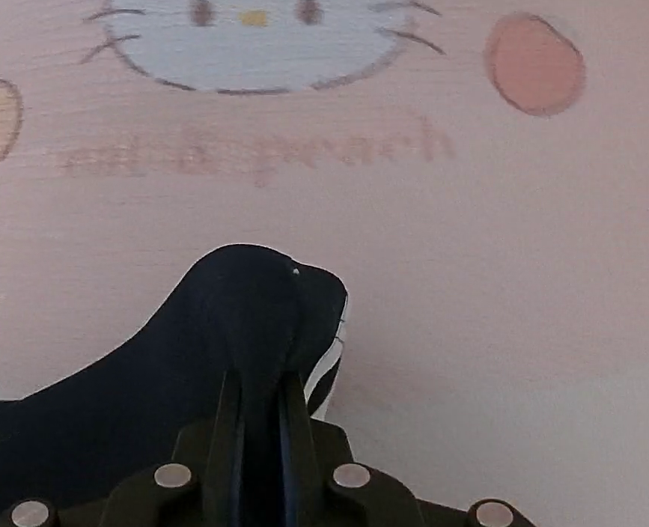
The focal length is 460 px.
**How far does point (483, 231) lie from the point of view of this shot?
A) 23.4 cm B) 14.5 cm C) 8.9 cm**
A)

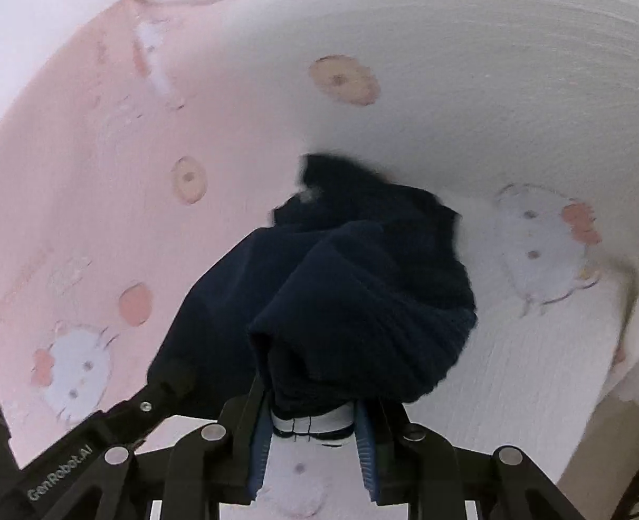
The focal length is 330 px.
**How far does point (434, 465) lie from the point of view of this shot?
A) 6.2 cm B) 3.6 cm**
A)

